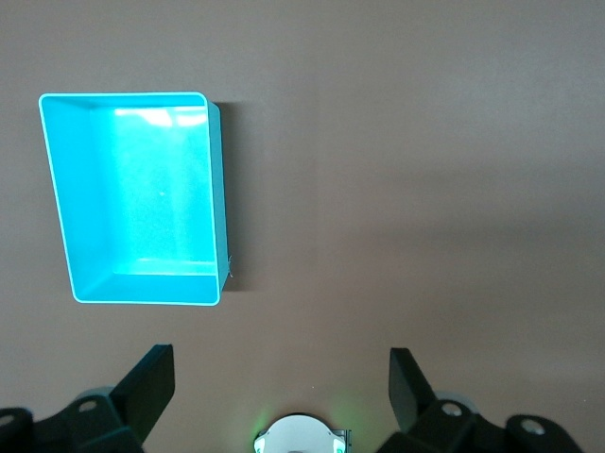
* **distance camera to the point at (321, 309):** 684 mm.
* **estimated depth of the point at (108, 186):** 640 mm.
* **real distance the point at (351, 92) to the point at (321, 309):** 384 mm.
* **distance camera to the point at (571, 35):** 554 mm.
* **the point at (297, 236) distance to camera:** 650 mm.
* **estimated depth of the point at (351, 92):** 585 mm.
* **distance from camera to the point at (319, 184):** 625 mm.
